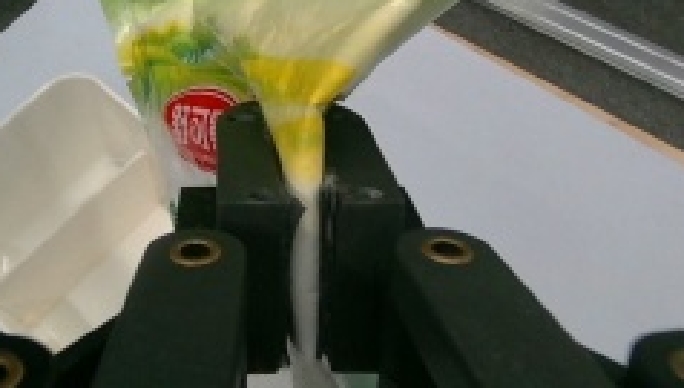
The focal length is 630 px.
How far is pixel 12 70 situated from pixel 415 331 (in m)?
0.520

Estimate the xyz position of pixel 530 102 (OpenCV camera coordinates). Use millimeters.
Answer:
(131, -66, 462)

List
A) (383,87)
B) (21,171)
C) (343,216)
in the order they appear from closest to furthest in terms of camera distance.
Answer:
(343,216)
(21,171)
(383,87)

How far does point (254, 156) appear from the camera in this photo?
0.091m

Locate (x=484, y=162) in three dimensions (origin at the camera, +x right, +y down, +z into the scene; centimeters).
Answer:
(9.4, -2.3, 44.2)

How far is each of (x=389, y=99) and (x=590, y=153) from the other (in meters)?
0.138

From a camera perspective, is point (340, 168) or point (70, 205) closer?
point (340, 168)

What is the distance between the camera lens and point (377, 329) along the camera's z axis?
0.277 feet

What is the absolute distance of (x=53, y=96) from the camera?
370 mm

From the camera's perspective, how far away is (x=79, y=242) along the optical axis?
37.7 centimetres

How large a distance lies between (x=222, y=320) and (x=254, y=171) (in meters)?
0.030

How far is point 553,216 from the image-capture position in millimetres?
424

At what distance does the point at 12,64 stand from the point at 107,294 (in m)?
0.233

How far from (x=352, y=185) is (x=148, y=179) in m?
0.337

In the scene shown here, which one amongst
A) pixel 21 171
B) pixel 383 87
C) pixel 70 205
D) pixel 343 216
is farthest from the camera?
pixel 383 87

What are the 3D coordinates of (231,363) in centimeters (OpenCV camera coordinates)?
(-1.0, 1.5, 5.7)

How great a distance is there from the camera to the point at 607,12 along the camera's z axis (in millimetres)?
1401

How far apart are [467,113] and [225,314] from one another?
41.5 cm

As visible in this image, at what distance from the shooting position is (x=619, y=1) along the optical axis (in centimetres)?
141.7

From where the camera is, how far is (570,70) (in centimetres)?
133.5

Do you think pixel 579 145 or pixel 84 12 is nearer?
pixel 579 145

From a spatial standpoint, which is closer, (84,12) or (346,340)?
(346,340)

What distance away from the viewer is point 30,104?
0.360 m
